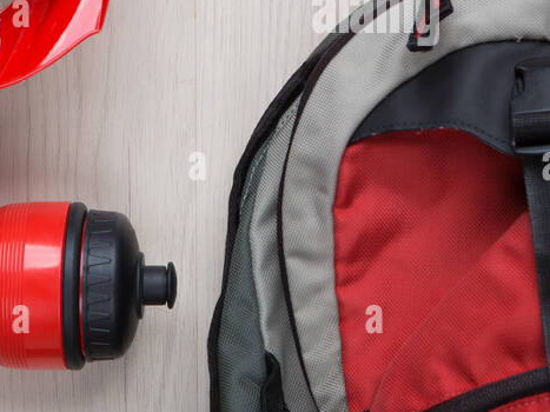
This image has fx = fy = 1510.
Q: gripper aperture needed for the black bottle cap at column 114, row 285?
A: About 0.063 m
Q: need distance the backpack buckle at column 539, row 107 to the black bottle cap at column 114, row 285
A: About 0.201 m
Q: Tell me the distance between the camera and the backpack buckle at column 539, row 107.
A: About 0.636 m
